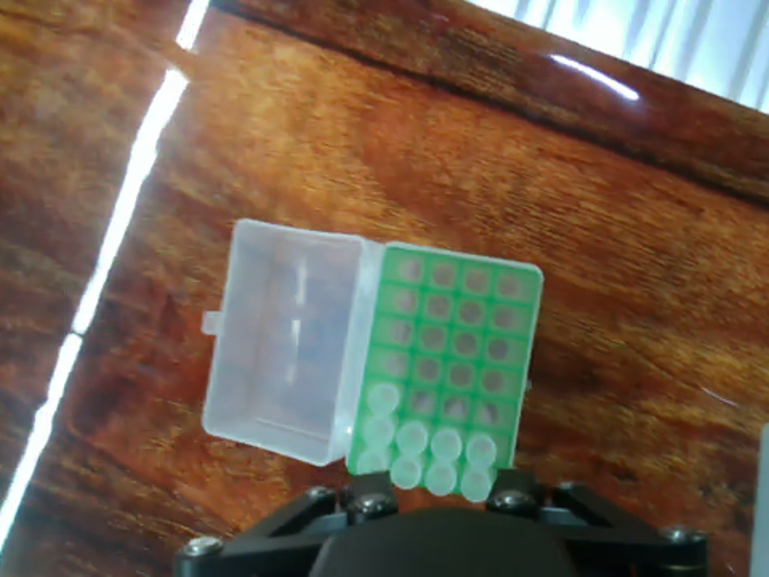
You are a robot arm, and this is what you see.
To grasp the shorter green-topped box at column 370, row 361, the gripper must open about 11.1 cm.
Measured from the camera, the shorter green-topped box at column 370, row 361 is 37.6 cm away.
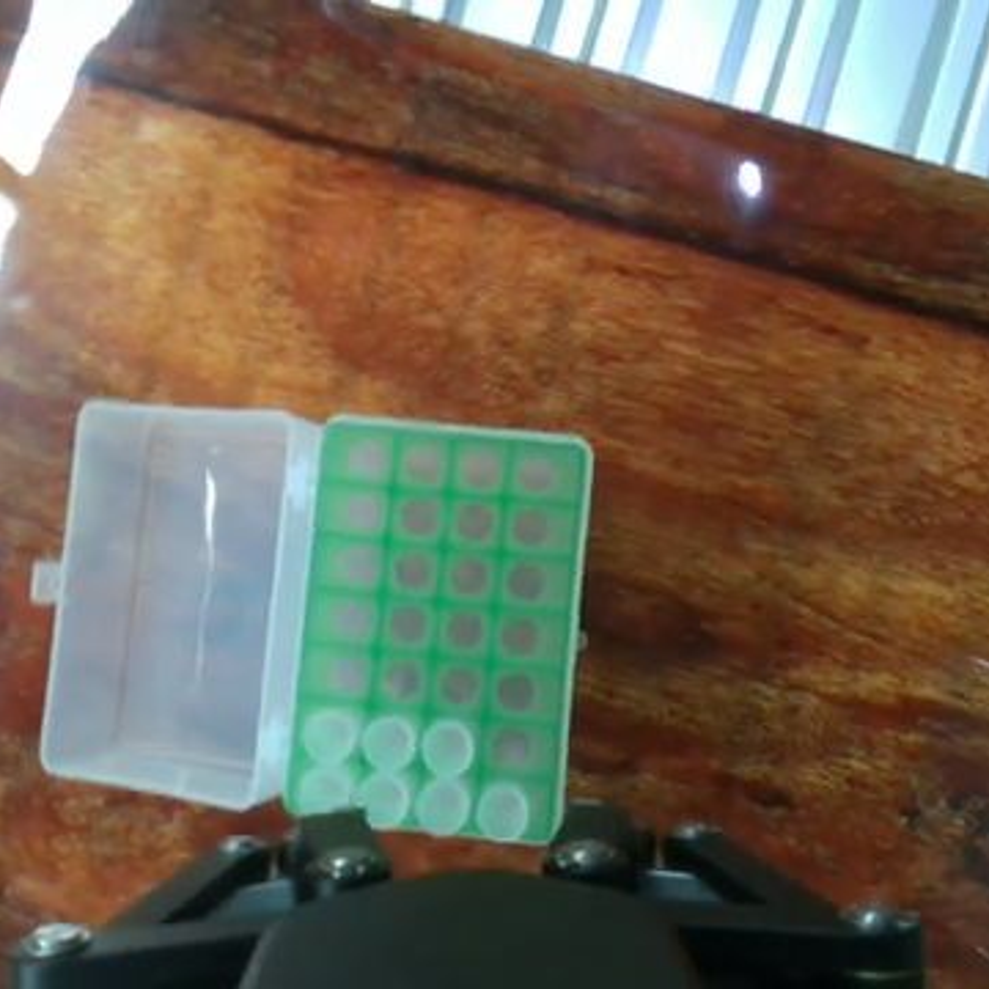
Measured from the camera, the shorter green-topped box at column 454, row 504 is 38.4 cm away.
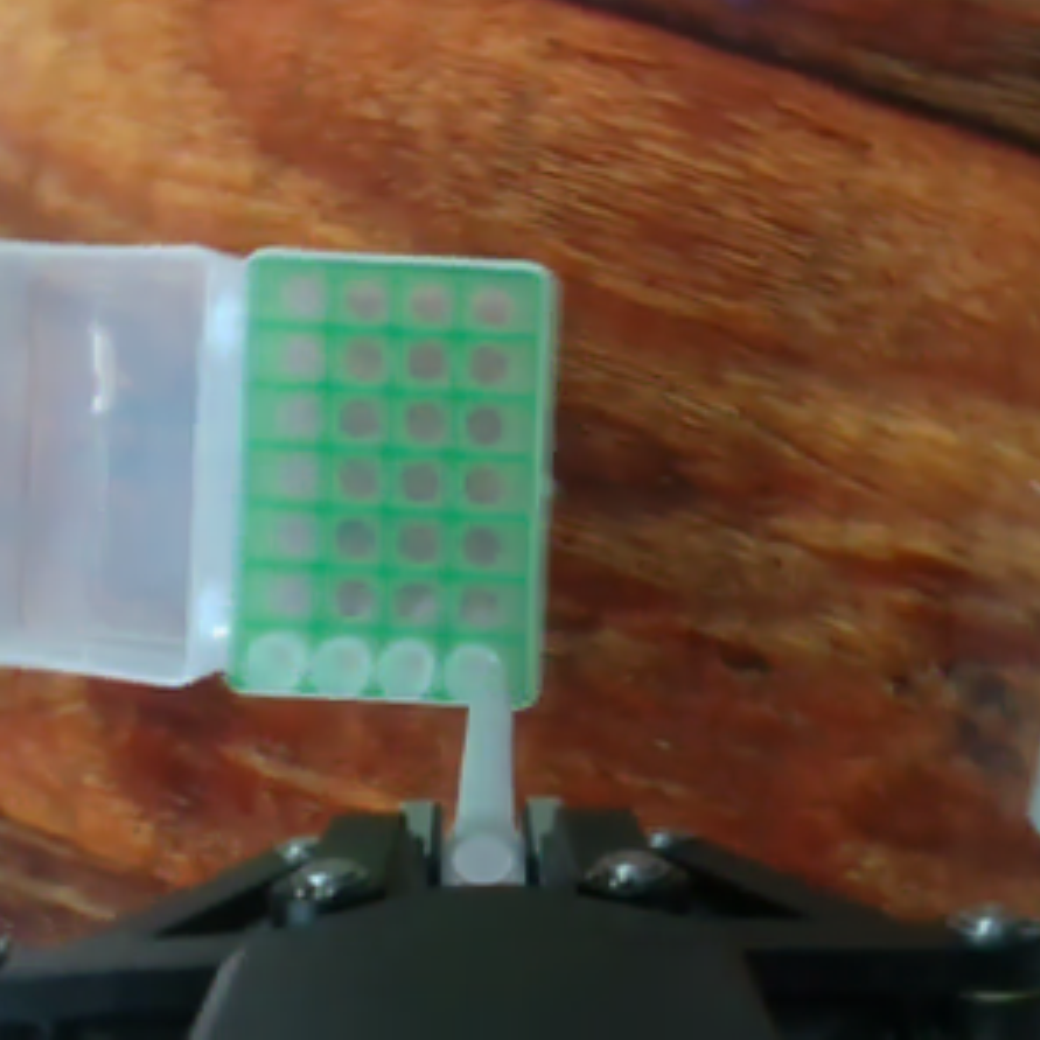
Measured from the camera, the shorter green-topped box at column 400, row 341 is 44.0 cm away.
